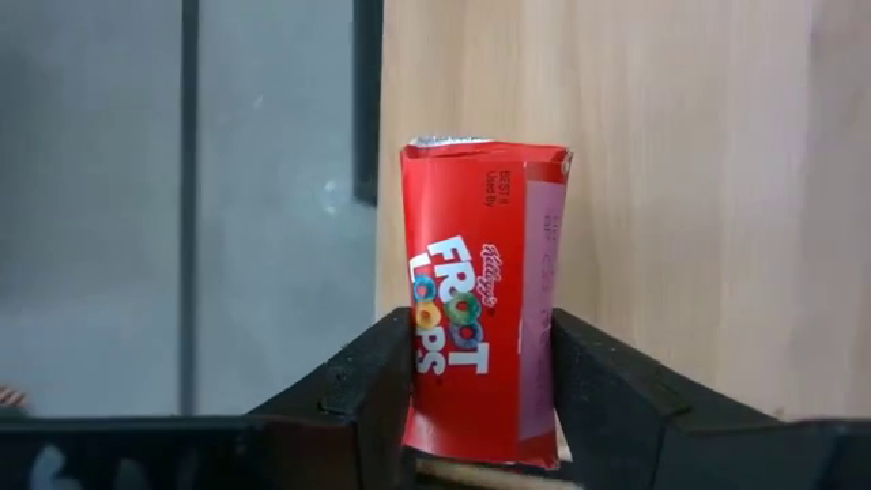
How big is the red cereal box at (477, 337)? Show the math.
Actual size ≈ 6.9 cm
Edge pixels: (472, 459), (486, 140)
Size in the image = sqrt((486 - 472)^2 + (459 - 140)^2) = 319 px
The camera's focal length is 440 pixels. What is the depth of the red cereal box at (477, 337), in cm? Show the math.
Depth = focal length * actual size / size in the image = 440 * 6.9 / 319 = 9.5 cm
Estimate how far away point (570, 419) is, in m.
0.09
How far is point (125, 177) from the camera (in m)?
1.59
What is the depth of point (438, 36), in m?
0.23
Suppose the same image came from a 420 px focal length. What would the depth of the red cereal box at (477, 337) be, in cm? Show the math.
Depth = focal length * actual size / size in the image = 420 * 6.9 / 319 = 9.1 cm
